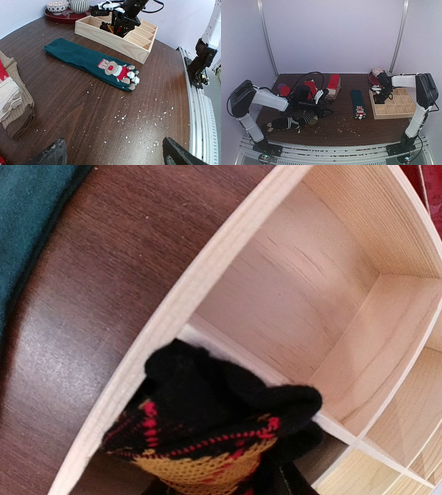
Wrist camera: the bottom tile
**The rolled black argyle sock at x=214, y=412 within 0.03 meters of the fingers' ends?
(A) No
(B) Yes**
A

